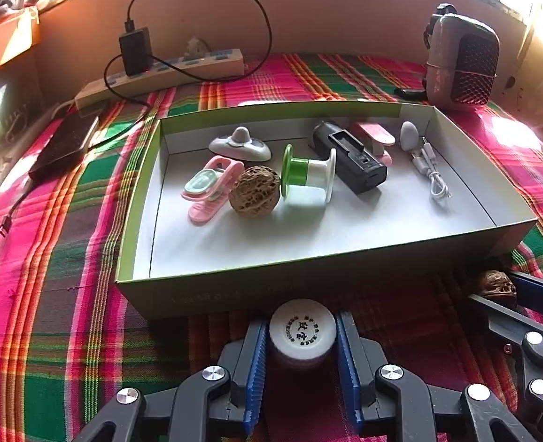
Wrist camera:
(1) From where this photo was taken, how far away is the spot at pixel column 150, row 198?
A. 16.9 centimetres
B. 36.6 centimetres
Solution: A
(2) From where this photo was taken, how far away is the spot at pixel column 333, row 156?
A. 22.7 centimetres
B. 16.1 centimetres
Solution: B
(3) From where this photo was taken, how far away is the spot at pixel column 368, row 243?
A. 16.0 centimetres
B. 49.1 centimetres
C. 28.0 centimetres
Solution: A
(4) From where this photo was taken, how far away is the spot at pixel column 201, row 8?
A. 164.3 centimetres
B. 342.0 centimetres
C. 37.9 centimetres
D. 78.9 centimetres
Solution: C
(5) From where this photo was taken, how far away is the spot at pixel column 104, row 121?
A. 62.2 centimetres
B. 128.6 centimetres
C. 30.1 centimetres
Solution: C
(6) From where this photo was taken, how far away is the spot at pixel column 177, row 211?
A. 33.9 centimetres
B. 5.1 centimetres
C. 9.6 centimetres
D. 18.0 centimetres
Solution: D
